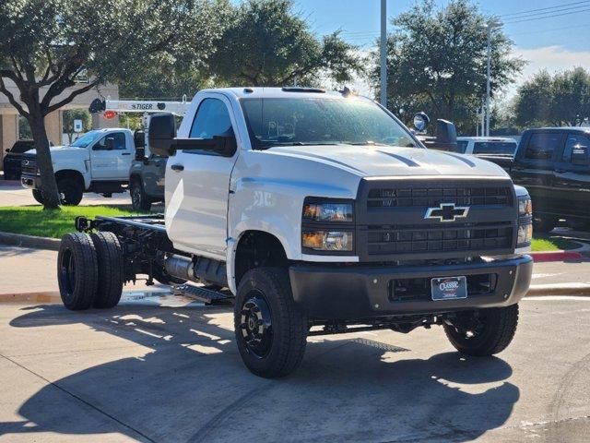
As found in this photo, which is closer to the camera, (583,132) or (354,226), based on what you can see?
(354,226)

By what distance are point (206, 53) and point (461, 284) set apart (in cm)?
1913

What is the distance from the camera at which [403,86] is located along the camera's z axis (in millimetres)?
46219

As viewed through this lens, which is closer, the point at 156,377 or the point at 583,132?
the point at 156,377

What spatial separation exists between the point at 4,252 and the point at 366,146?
9.46 m

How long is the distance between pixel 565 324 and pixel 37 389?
539cm

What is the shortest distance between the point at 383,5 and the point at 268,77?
21230mm

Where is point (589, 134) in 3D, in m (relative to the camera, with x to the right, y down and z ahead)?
(5.21, -1.54, 18.22)

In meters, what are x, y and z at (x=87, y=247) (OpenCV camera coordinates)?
(-2.13, 0.27, 10.55)

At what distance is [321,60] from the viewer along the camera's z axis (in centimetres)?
4256

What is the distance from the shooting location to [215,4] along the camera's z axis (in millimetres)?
33156

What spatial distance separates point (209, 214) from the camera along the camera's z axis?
8680 mm

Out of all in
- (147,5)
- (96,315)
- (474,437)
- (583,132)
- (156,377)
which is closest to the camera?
(474,437)

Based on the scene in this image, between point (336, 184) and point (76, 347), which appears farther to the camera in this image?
point (76, 347)

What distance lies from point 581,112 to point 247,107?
7231cm

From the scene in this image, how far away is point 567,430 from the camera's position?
644 cm

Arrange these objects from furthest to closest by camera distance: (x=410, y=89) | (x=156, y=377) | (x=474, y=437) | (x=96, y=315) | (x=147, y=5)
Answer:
(x=410, y=89), (x=147, y=5), (x=96, y=315), (x=156, y=377), (x=474, y=437)

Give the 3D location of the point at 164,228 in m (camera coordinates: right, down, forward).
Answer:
(-1.30, 0.07, 10.27)

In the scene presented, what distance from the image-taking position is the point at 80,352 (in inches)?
342

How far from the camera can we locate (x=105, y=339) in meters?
9.26

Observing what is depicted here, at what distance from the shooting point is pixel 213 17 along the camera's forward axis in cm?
2538

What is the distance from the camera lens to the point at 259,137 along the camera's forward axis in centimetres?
838

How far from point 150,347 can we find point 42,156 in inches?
590
